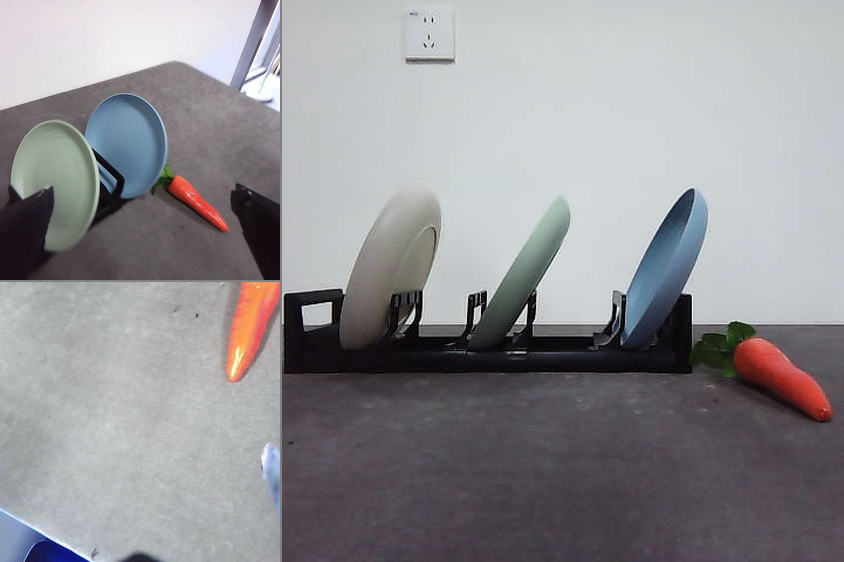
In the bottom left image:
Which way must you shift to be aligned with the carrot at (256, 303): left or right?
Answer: right
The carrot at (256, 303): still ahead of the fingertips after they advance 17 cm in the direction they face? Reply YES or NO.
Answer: YES.
